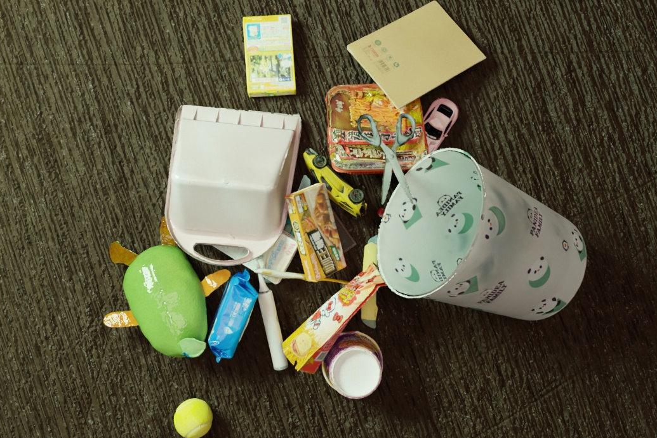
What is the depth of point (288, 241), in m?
1.01
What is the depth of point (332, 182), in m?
0.99
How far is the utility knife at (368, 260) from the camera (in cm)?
103.2
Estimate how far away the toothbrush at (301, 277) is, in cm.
100.1
